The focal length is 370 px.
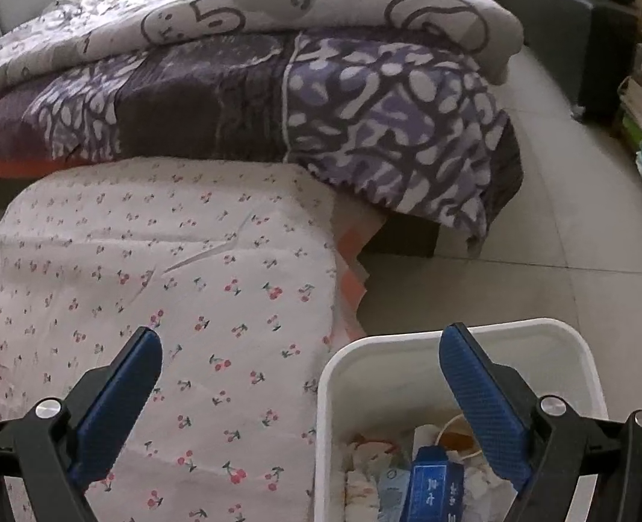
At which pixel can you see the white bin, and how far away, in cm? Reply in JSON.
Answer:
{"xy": [574, 350], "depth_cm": 25.2}

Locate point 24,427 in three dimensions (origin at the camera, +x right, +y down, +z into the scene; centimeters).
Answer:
(-6.5, 3.9, 5.7)

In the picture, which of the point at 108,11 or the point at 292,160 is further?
the point at 108,11

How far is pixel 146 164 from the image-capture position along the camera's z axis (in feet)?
1.49

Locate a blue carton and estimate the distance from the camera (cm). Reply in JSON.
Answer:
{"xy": [432, 507], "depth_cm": 30.6}

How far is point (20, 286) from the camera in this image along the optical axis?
34.0 centimetres

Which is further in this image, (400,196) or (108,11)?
(108,11)

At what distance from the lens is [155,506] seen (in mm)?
205

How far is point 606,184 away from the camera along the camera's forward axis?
0.72m

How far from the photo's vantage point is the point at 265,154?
45.5 cm

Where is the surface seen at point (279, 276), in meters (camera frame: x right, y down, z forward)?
(-0.035, 0.013, 0.320)

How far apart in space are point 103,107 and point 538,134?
103.1 centimetres

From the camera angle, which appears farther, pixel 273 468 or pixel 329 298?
pixel 329 298

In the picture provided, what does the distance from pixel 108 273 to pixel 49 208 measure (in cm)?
20.5

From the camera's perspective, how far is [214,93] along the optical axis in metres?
0.42

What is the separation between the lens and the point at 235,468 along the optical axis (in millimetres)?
223

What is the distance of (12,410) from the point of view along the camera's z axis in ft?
0.80

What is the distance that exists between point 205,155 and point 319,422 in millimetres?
378

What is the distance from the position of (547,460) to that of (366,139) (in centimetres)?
39.9
